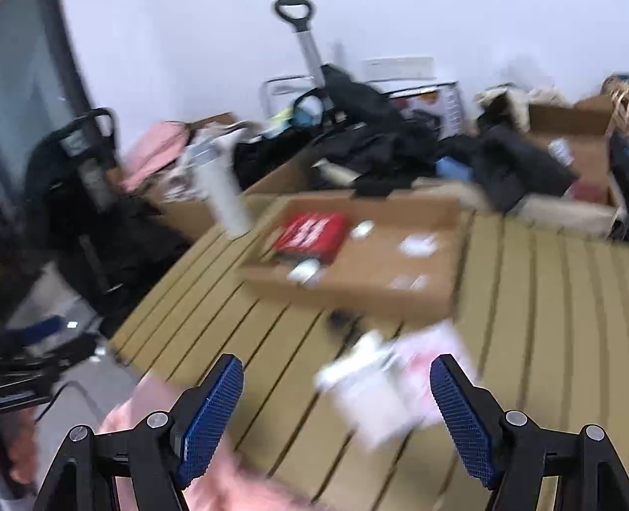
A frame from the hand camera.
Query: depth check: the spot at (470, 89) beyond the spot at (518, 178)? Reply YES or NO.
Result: YES.
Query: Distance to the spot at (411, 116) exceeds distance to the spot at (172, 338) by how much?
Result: 15.7 inches.
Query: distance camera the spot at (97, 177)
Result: 35.5 inches.
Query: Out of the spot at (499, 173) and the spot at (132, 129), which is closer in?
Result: The spot at (499, 173).
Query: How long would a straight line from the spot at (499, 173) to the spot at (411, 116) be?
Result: 19.4 inches.
